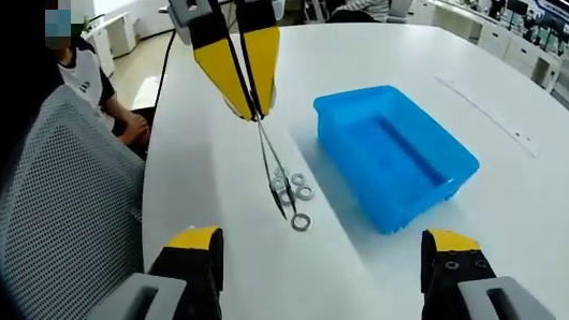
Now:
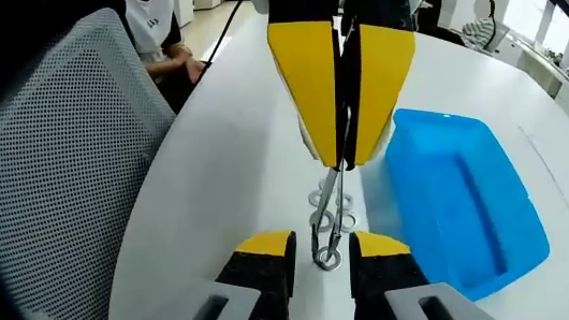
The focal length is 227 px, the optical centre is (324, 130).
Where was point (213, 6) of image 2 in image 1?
[130, 50]
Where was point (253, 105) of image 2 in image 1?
[203, 131]
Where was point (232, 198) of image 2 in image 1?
[214, 205]
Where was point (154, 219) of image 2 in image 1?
[161, 246]
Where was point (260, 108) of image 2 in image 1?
[209, 132]
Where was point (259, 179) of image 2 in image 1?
[229, 185]
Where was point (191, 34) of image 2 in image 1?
[118, 85]
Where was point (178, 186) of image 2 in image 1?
[170, 213]
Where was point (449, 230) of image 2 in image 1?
[387, 175]
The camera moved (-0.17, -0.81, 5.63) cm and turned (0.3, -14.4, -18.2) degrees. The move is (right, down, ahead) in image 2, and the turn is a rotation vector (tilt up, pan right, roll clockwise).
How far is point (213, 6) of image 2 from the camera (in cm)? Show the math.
Same point in image 1: (130, 50)
Lens distortion: too large to triangulate
Estimated depth ≈ 319.3 cm
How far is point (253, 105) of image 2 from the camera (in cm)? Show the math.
Same point in image 1: (203, 131)
Lens distortion: too large to triangulate
Estimated depth ≈ 25.7 cm
